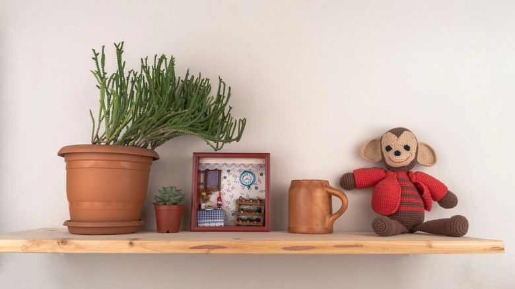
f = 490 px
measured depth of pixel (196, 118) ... 102.6 centimetres
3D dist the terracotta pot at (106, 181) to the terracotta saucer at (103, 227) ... 8.8 centimetres
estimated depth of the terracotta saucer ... 95.4 centimetres
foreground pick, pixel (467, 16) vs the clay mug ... the clay mug
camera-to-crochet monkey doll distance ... 106.9 centimetres
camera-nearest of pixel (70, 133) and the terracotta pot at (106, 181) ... the terracotta pot at (106, 181)
